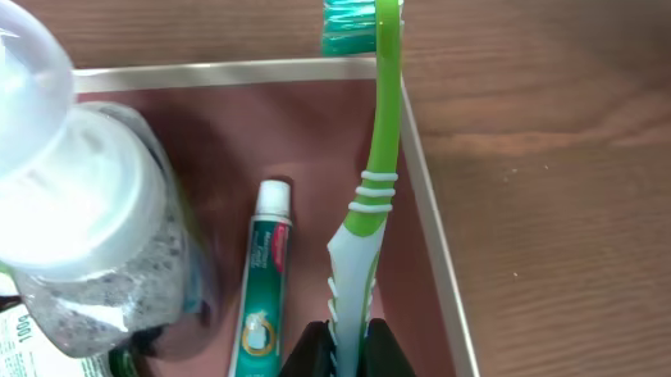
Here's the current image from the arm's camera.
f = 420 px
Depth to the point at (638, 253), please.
Maybe 9.9 in.
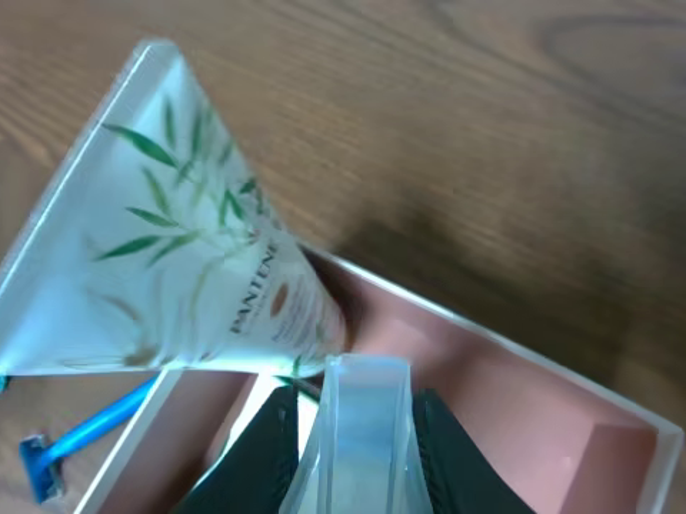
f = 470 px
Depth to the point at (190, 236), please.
Maybe 4.8 in.
